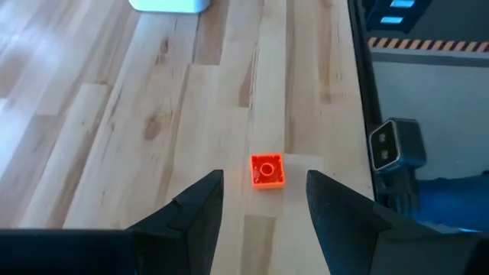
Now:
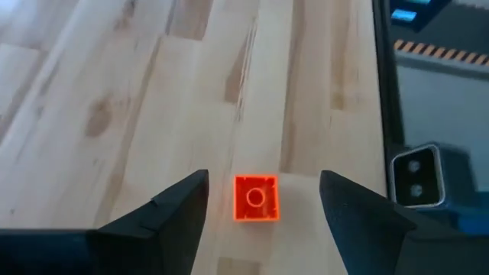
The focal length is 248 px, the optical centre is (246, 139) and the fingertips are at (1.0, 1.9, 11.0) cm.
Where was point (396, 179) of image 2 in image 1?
[373, 149]
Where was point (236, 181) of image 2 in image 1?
[252, 159]
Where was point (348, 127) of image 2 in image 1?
[336, 116]
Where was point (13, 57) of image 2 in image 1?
[91, 92]
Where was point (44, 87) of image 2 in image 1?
[113, 109]
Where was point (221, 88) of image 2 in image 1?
[236, 98]
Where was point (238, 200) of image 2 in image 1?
[254, 171]
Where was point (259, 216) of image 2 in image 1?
[270, 181]
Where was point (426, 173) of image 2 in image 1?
[389, 140]
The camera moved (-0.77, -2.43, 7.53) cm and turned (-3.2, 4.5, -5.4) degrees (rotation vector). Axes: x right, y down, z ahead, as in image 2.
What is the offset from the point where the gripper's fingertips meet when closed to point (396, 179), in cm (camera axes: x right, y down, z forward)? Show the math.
Match in image 1: (373, 149)
Lens distortion: small
Without the rotation = (373, 149) rotated by (3.2, -4.5, 5.4) degrees = (348, 146)
Parallax in x = 348 - 396 = -48 px
Pixels from centre = 348 - 246 = 102 px
Depth = (focal length · move right - pixels from centre · move ahead) / parallax = (248 · (-0.77) - 102 · 7.53) / (-48) = (-190.96 - 768.06) / (-48) = -959.02 / (-48) = 20.0 cm
Right of the camera ≈ 12.3 cm
Down from the camera ≈ 3.2 cm
From the fingertips = (right, down, depth) - fingertips = (12.3, 3.2, 20.0) - (1.0, 1.9, 11.0) = (11.3, 1.3, 9.0) cm
Would closing now pinch that exact spot? no
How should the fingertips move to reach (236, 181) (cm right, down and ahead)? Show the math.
Match in image 1: (252, 159)
Lens distortion: small
Without the rotation = (252, 159) rotated by (3.2, -4.5, 5.4) degrees = (231, 145)
Parallax in y = 145 - 181 = -36 px
Pixels from centre = 145 - 139 = 6 px
Depth = (focal length · move down - pixels from centre · move ahead) / parallax = (248 · (-2.43) - 6 · 7.53) / (-36) = (-602.64 - 45.18) / (-36) = -647.82 / (-36) = 18.0 cm
Right of the camera = (x - centre x) · depth / focal length = (236 - 246) · 18.0 / 248 = -0.7 cm
Down from the camera = (y - centre y) · depth / focal length = (181 - 139) · 18.0 / 248 = 3.0 cm
From the fingertips = (right, down, depth) - fingertips = (-0.7, 3.0, 18.0) - (1.0, 1.9, 11.0) = (-1.7, 1.1, 7.0) cm
Would closing now pinch that exact spot? no
